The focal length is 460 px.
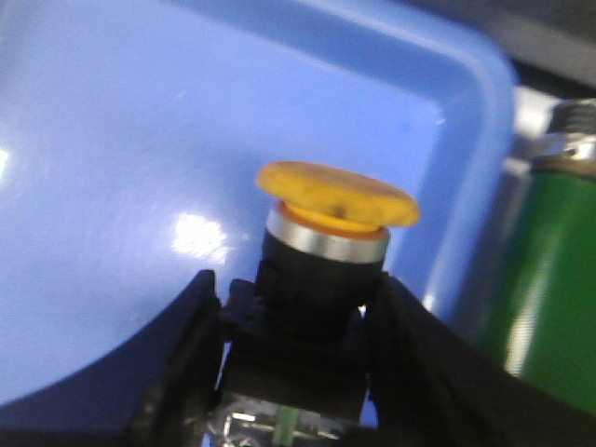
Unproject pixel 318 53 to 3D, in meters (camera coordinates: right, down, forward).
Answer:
(0.009, -0.072, 0.222)

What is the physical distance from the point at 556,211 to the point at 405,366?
0.104 metres

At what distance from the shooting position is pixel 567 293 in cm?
16.2

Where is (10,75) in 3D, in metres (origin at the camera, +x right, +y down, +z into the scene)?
(-0.138, -0.061, 0.220)

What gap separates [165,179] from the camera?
224mm

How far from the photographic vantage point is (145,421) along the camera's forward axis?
61 mm

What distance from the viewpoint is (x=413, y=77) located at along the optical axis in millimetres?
216

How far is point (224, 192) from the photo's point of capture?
22.6 cm

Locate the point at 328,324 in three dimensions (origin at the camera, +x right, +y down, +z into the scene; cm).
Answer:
(0.7, 2.8, 10.6)

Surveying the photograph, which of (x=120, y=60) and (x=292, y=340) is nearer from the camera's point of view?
(x=292, y=340)

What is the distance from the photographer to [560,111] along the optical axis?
6.67 inches

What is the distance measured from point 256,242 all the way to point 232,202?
0.076 feet

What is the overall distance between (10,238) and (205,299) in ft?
0.530

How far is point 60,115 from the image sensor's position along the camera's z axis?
0.726ft

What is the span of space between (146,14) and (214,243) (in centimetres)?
11.7

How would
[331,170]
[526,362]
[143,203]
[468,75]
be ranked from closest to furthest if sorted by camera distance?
[331,170] < [526,362] < [468,75] < [143,203]

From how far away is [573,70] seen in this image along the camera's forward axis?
0.193 metres

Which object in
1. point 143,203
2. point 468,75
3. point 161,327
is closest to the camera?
point 161,327

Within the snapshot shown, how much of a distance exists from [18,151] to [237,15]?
0.122m

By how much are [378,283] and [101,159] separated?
0.535 feet

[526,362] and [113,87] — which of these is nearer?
[526,362]

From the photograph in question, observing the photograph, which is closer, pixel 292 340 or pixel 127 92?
pixel 292 340

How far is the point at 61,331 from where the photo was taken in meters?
0.218
